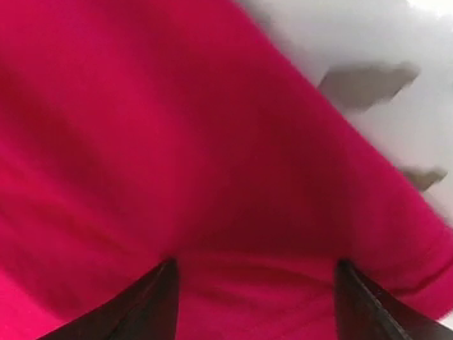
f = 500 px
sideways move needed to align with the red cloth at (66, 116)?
From here, 46 mm to the left.
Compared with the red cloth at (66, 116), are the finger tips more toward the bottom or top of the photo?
The finger tips are closer to the bottom edge than the red cloth at (66, 116).
